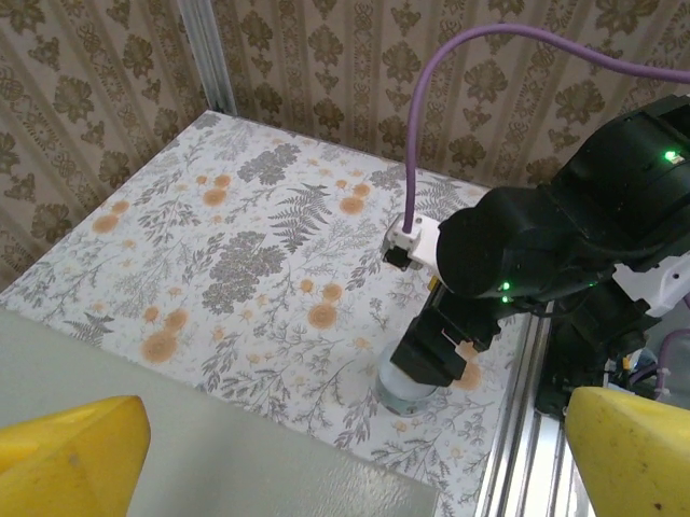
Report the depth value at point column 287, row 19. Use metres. 0.724 m
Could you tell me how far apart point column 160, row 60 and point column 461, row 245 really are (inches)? 28.8 in
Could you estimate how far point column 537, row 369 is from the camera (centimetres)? 53.6 cm
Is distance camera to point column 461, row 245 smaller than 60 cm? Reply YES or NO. YES
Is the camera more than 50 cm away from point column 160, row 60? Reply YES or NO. YES
